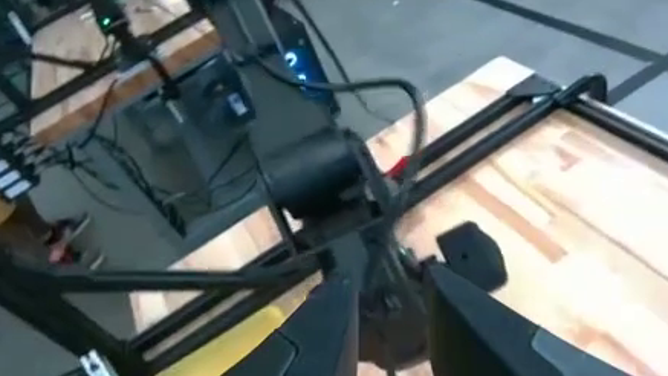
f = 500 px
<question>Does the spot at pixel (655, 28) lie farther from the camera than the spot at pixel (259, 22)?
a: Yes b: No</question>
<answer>a</answer>
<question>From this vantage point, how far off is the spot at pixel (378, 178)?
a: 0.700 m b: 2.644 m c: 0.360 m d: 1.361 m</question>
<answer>c</answer>
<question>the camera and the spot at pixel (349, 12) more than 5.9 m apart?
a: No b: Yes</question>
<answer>a</answer>
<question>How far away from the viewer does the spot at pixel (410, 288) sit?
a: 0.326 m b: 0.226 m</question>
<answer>a</answer>
